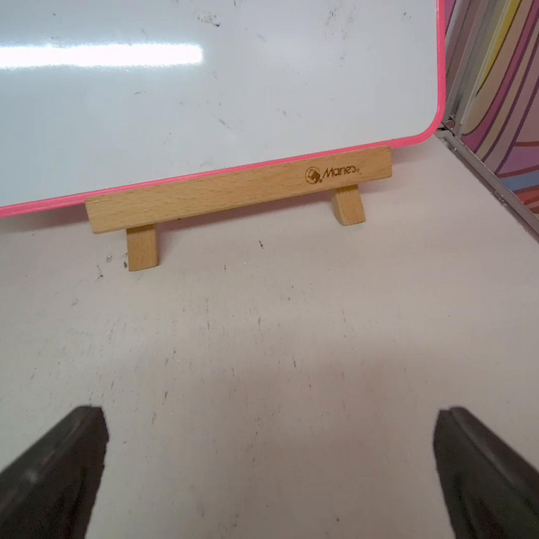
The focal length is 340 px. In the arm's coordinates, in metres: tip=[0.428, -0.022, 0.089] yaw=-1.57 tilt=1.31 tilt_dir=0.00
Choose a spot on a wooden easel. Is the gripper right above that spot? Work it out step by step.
Wooden easel: at (133, 209)
Going straight down, the gripper lands at: (274, 507)
Offset right in the picture ≈ -0.084 m
Offset up in the picture ≈ 0.122 m
Picture right, in the arm's axes = (cos(yaw), sin(yaw)) = (cos(-1.57), sin(-1.57)) = (0.001, -1.000)
Picture up, in the arm's axes = (-sin(yaw), cos(yaw)) = (1.000, 0.001)
Move = offset right × picture right + offset up × picture up = -0.084 × (0.001, -1.000) + 0.122 × (1.000, 0.001) = (0.122, 0.084) m
Goal = tip + move = (0.428, -0.022) + (0.122, 0.084) = (0.550, 0.062) m
Distance to move = √(0.122² + 0.084²) = 0.148 m
Lined up (within 0.02 m)? 0.148 ≥ 0.02, so no
